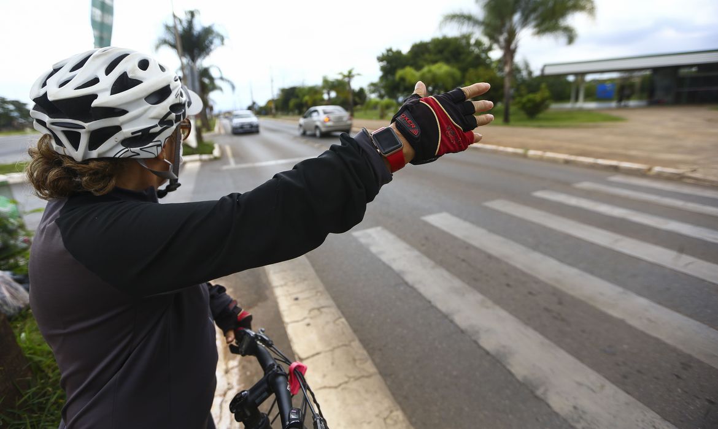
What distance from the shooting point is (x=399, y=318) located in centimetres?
333

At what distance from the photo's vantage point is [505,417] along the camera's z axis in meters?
2.24

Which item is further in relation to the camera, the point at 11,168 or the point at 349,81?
the point at 349,81

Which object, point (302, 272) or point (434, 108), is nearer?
point (434, 108)

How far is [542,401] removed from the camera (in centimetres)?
233

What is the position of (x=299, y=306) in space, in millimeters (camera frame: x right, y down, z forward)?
(-580, 905, 3641)

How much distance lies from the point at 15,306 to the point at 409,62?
38.7 meters

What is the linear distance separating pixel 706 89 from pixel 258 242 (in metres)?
37.3

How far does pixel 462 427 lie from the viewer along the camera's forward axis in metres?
2.21

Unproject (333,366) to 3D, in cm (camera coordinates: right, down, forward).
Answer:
(-19, 114, 279)

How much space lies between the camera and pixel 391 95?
35688 millimetres

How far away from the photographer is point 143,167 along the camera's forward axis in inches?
49.4

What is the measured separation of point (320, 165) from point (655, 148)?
1289cm

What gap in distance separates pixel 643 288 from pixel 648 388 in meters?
1.50

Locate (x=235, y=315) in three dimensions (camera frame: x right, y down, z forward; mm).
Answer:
(-617, 509, 1864)

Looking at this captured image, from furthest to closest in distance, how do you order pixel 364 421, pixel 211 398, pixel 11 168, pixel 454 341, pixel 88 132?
1. pixel 11 168
2. pixel 454 341
3. pixel 364 421
4. pixel 211 398
5. pixel 88 132

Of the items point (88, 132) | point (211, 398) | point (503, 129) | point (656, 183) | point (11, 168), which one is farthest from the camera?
point (503, 129)

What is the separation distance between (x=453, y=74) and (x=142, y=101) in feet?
48.1

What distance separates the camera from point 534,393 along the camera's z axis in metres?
2.40

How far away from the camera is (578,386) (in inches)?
95.8

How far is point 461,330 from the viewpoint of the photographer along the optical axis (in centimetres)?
309

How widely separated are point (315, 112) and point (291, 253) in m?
18.9

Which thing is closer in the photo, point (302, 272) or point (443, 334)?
point (443, 334)
